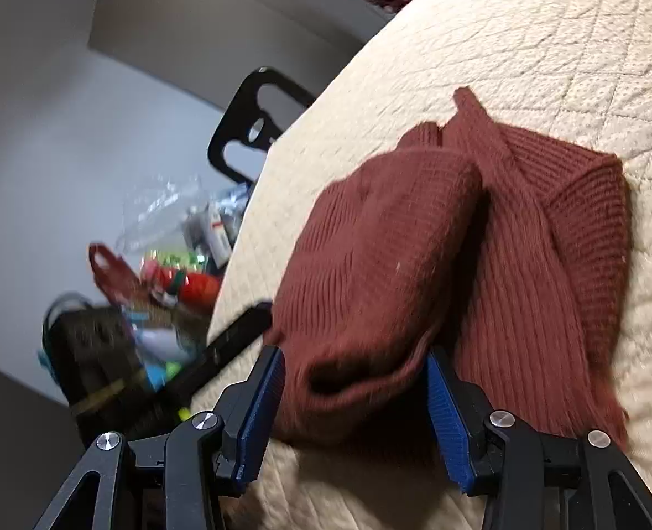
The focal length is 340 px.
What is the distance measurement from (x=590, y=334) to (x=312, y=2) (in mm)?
1258

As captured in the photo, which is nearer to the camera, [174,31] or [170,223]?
[170,223]

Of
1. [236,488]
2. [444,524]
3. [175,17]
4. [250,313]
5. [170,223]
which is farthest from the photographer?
[175,17]

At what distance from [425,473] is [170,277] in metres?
0.622

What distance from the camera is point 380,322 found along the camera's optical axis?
0.119 metres

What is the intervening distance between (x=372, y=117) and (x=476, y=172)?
0.261m

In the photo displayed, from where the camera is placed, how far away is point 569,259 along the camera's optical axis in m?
0.099

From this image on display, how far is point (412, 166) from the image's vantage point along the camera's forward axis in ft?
0.487

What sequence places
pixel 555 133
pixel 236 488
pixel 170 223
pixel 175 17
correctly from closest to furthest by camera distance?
pixel 236 488 < pixel 555 133 < pixel 170 223 < pixel 175 17

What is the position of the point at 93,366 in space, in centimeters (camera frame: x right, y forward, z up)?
(-15.2, 17.7, -6.5)

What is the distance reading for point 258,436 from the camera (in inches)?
3.24

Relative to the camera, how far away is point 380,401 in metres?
0.117

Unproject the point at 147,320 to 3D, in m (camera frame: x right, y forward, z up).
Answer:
(-0.426, 0.722, -0.128)

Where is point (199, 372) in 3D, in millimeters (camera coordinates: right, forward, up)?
(-68, 166, -57)

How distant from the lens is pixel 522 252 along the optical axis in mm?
110

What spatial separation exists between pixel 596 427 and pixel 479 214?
3.77 inches

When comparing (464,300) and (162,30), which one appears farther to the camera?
(162,30)

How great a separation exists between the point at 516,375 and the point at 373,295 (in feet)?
0.204

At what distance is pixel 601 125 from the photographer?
10.8 cm

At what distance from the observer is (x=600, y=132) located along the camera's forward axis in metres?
0.108

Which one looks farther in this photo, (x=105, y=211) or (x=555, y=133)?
(x=105, y=211)

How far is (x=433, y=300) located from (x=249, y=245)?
0.519m

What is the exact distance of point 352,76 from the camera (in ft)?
1.689
